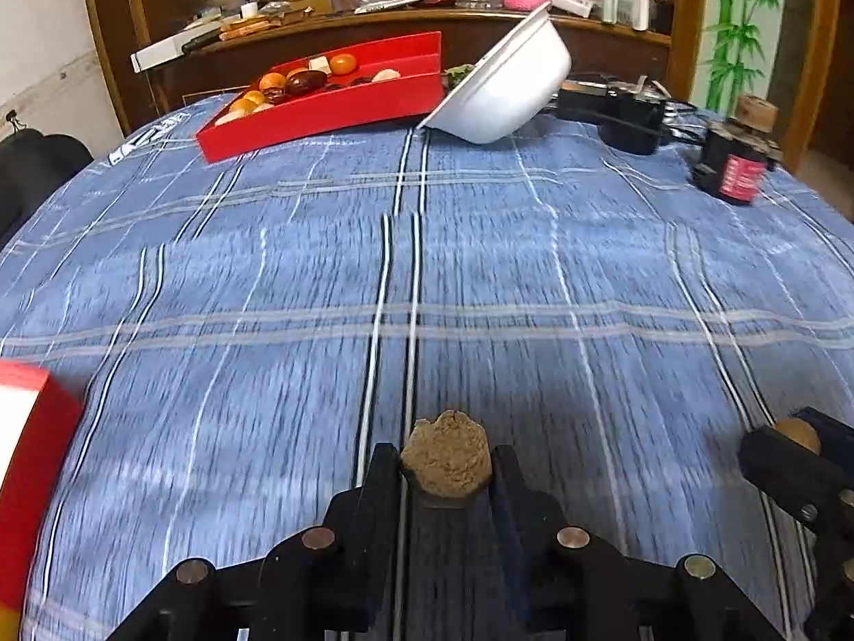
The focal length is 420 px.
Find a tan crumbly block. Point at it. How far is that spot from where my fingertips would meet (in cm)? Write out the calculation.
Where the fingertips would meet: pixel (434, 460), depth ≈ 13.1 cm
Tan crumbly block: pixel (445, 453), depth ≈ 11.0 cm
Ahead = object depth - fingertip depth = 11.0 - 13.1 = -2.1 cm
Right of the fingertips ≈ 0.3 cm
Down from the fingertips ≈ -0.8 cm
Total distance = √(ahead² + right² + down²) = √((-2.1)² + 0.3² + (-0.8)²) = 2.3 cm
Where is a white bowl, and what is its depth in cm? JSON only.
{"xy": [525, 67], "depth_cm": 22.2}
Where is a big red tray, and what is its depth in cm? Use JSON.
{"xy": [415, 55], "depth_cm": 43.6}
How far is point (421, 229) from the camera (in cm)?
22.2
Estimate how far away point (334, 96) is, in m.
0.293
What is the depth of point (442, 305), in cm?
18.6
